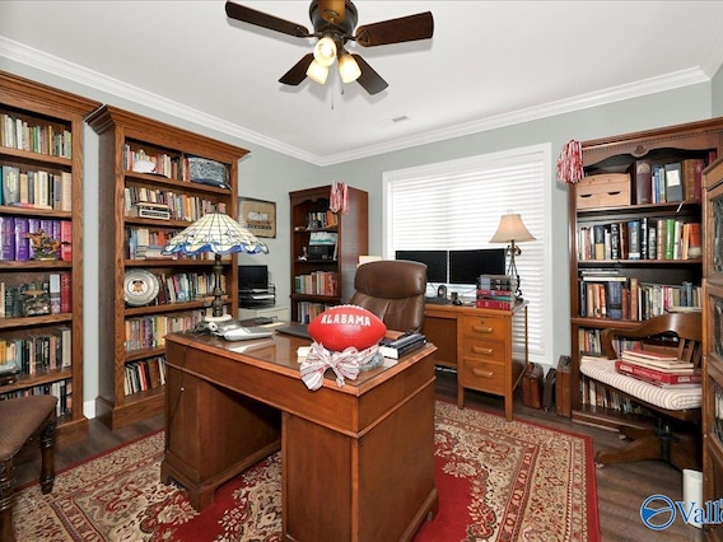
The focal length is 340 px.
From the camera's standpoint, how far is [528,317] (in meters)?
3.11

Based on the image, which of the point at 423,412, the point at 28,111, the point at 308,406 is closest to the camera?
the point at 308,406

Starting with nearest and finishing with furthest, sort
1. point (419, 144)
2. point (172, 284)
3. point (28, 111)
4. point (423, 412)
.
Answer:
point (423, 412), point (28, 111), point (172, 284), point (419, 144)

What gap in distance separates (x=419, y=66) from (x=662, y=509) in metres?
2.90

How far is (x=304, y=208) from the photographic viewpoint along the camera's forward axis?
428cm

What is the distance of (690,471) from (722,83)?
2.44 metres

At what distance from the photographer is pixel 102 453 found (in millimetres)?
2097

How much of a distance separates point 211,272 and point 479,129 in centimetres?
295

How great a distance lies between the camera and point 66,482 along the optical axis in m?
1.81

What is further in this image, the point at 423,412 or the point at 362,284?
the point at 362,284

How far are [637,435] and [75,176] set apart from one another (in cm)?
403

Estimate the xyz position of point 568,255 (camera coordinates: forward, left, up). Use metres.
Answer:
(2.74, -1.70, 0.13)

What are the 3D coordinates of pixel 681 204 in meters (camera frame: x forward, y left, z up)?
(2.26, -2.18, 0.46)

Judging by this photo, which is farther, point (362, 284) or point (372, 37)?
point (362, 284)

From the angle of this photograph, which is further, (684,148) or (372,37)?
(684,148)

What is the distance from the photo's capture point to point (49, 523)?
5.02 ft

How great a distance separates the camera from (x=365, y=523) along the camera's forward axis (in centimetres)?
109

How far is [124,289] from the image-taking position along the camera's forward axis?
8.02 feet

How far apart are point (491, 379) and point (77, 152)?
330cm

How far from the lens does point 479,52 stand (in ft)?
7.30

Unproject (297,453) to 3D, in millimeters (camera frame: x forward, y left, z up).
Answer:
(1222, 232, -663)

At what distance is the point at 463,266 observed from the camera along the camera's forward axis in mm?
3063

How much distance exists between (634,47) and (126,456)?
13.5 ft
